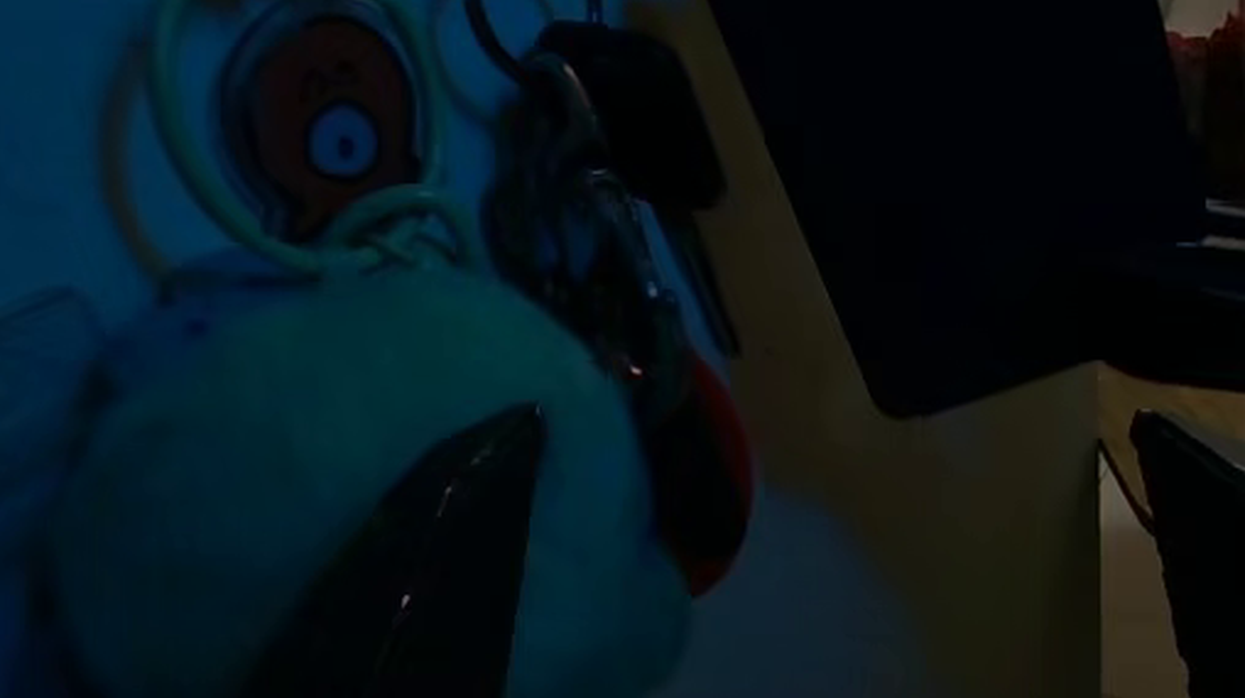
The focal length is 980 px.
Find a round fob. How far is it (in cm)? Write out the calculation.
Pixel: (324, 126)
Endpoints: (267, 15), (362, 195)
Size in the image = sqrt((362 - 267)^2 + (195 - 15)^2) = 204 px
Physical size ≈ 2.3 cm
Distance = focal length * physical size / size in the image = 980 * 2.3 / 204 = 11.0 cm
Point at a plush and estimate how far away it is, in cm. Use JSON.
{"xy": [273, 515], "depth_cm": 9.0}
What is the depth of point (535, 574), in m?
0.106
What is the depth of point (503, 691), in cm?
9.3
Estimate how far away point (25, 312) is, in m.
0.091
